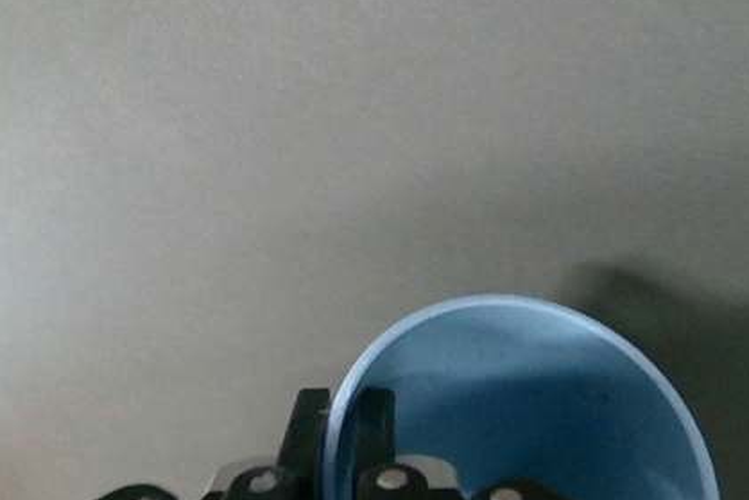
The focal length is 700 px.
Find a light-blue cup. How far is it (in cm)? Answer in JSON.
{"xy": [511, 386], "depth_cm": 17.7}
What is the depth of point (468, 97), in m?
0.181
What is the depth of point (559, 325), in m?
0.160
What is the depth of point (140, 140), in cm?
26.4
